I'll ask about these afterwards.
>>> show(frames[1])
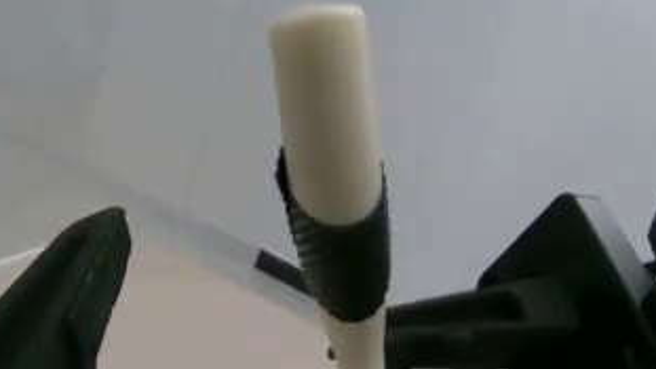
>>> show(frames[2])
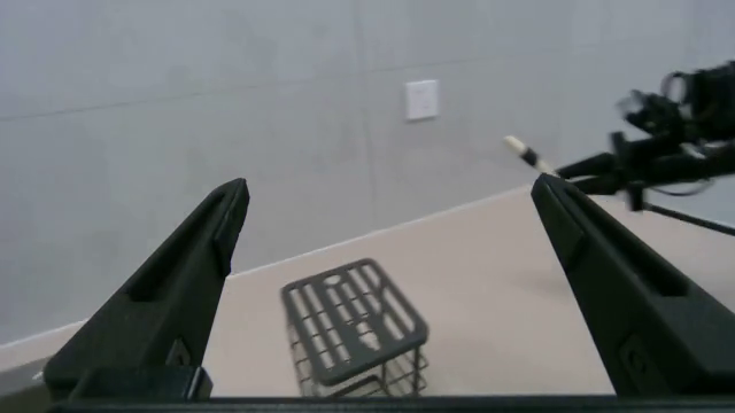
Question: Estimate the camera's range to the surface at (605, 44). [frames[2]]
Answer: 1047 mm

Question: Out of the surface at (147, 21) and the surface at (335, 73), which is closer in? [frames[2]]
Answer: The surface at (147, 21)

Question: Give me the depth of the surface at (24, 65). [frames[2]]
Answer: 527 mm

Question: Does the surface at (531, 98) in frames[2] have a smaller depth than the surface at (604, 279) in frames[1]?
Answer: No

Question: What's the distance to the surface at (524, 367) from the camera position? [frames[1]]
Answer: 189 mm

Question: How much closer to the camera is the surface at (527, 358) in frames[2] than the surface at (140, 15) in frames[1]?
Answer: 143 mm

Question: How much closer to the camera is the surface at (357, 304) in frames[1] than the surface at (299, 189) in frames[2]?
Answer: 685 mm

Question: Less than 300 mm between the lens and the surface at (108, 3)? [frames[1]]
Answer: No

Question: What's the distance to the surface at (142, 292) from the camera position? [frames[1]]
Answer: 691 mm

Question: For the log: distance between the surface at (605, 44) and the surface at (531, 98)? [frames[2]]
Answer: 293 mm

